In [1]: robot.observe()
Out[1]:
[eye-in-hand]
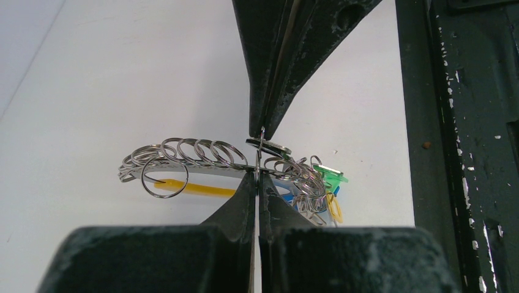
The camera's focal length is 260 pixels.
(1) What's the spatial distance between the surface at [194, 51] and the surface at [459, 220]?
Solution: Approximately 39.6 centimeters.
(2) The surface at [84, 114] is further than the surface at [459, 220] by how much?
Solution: By about 20.5 centimeters.
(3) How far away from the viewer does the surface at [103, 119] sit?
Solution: I'd say 41.5 centimeters.
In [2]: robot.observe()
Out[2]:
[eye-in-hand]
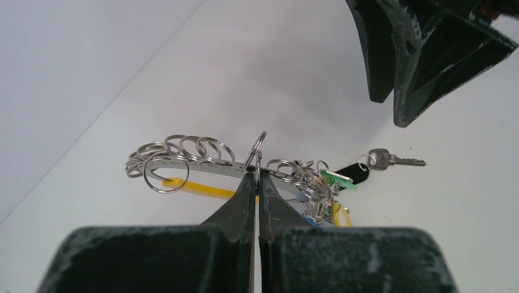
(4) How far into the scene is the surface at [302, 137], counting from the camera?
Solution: 32.8 centimeters from the camera.
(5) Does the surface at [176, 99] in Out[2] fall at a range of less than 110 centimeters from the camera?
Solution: Yes
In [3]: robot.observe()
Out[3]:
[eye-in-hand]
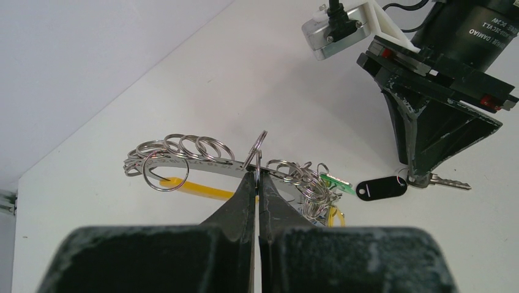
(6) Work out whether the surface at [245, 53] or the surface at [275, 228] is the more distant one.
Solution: I think the surface at [245, 53].
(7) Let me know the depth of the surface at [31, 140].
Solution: It's 52.8 centimeters away.
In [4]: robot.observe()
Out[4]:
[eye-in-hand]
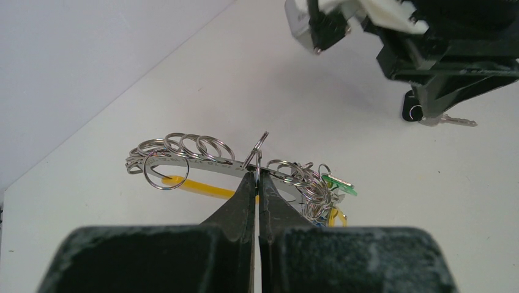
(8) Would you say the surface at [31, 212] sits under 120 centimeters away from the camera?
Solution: Yes
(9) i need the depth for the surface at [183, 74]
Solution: Estimated at 52.1 centimeters.
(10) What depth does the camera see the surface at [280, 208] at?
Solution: The surface at [280, 208] sits about 9.4 centimeters away.
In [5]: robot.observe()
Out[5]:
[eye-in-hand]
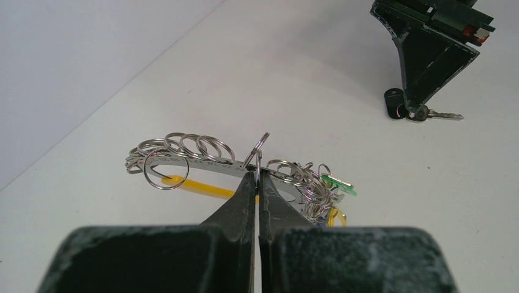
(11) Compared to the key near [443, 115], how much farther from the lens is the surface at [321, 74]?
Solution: Depth difference is 9.5 centimeters.
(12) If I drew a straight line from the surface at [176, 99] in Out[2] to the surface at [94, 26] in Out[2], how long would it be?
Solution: approx 21.0 centimeters
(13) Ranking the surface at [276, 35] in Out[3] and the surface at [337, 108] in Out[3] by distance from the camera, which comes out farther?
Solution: The surface at [276, 35] in Out[3] sits farther back.
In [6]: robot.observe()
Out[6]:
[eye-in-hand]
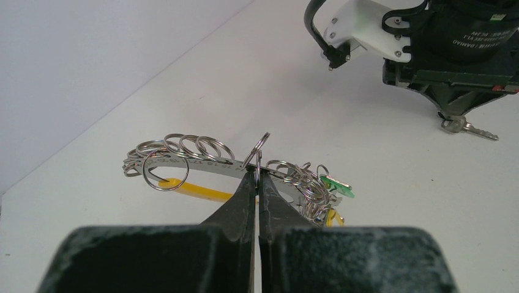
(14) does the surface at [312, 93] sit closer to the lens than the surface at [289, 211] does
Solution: No
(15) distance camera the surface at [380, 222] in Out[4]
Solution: Its depth is about 26.0 centimeters.
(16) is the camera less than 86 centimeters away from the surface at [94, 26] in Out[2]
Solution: Yes
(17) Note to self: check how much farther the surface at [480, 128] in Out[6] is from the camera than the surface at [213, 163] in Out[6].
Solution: I'd say 14.6 centimeters.
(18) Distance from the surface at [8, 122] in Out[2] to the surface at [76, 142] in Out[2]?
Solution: It comes to 11.1 centimeters.
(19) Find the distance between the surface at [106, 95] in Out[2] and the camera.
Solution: Somewhere near 55.4 centimeters.
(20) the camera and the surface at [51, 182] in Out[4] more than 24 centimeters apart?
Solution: Yes
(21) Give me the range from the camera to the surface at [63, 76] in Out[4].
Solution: It's about 49.0 centimeters away.
